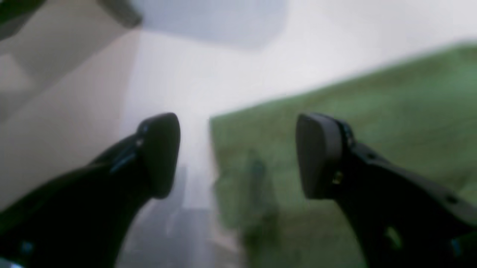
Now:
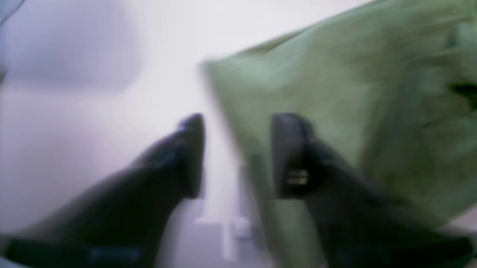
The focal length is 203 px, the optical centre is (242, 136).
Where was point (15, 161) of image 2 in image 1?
[130, 122]
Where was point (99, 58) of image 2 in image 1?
[219, 30]
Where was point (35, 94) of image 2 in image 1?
[153, 60]
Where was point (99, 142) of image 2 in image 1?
[214, 113]
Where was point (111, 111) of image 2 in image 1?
[228, 84]
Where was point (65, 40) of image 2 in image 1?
[185, 9]
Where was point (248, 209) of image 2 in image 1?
hidden
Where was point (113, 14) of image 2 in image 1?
out of view
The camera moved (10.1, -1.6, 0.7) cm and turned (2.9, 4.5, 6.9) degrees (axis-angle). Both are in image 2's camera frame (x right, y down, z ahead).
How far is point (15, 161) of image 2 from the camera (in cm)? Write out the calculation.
Match in image 1: (130, 122)
Lens distortion: too large to triangulate
Depth by eye ≈ 21.7 cm
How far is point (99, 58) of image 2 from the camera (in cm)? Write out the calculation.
Match in image 1: (219, 30)
Lens distortion: small
Without the rotation = (219, 30) rotated by (-2.9, -4.5, -6.9) degrees = (192, 46)
Disparity in x = 192 − 99 = 93 px
Pixels from centre = 192 − 242 = -50 px
Depth = (focal length × move right − pixels from centre × move ahead) / disparity = (203 × 10.1 − (-50) × 0.7) / 93 = (2050.3 − (-35)) / 93 = 2085.3 / 93 = 22.4 cm
